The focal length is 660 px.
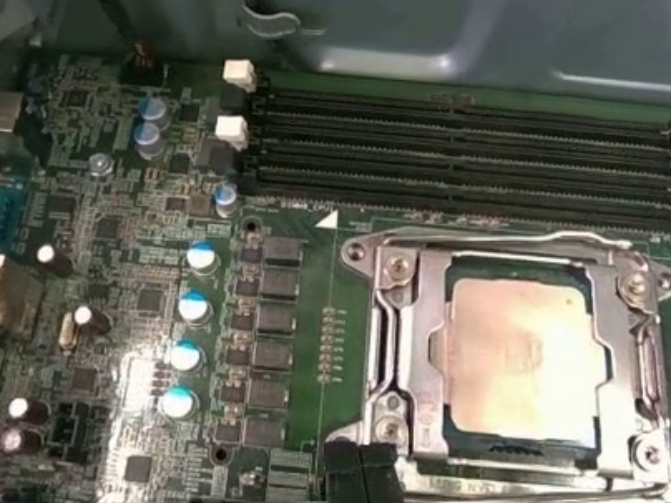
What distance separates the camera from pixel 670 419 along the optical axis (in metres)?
0.188

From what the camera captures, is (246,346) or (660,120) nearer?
(246,346)

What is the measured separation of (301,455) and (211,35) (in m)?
0.130

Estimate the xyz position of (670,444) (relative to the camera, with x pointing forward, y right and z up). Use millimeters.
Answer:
(180, 90, -52)

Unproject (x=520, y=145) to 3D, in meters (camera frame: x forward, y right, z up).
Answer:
(0.210, 0.059, 0.034)

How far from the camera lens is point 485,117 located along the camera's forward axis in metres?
0.211

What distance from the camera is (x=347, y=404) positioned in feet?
0.604

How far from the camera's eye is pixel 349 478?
0.454 ft

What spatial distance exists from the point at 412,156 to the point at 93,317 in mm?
105

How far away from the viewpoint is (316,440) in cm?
18.1

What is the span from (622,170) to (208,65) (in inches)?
5.48

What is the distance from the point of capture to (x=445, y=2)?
7.46 inches

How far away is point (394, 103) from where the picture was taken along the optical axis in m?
0.211

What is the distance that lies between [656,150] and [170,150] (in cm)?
15.6

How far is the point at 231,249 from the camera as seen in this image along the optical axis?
19.7cm

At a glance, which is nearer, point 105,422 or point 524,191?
point 105,422

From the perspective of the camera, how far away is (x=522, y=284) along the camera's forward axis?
19.0 cm

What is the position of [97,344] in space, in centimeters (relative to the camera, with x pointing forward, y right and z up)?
(18.6, -6.7, -2.6)

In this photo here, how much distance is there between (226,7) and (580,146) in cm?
11.9

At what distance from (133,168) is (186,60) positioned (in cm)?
4.3
